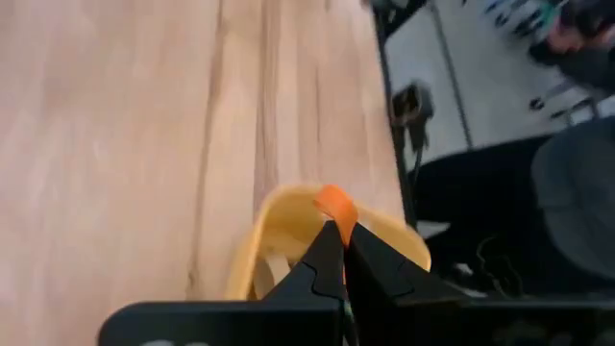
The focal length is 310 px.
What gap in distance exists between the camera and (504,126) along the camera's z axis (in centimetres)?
220.7

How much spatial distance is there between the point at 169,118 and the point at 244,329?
0.263m

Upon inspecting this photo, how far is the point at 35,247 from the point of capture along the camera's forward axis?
0.189 metres

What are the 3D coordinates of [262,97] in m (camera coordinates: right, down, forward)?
(-0.050, -0.082, 0.326)

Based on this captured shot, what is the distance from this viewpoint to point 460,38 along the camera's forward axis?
2392 millimetres

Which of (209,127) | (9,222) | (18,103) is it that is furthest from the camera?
(209,127)

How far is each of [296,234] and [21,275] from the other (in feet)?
0.592

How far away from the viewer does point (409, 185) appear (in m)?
0.406

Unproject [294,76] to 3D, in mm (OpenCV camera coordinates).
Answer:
(-18, -116, 364)

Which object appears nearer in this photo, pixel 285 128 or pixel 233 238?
pixel 233 238

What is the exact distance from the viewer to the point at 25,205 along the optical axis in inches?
7.63

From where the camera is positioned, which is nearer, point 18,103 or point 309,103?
point 18,103

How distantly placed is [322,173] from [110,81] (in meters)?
0.207

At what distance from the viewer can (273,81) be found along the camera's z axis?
1.124 ft

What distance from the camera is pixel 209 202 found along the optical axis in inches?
10.10

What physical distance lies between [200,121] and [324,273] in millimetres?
244

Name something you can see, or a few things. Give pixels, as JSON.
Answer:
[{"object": "orange rubber band", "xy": [335, 206]}]

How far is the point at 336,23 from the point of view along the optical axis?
1.476 ft
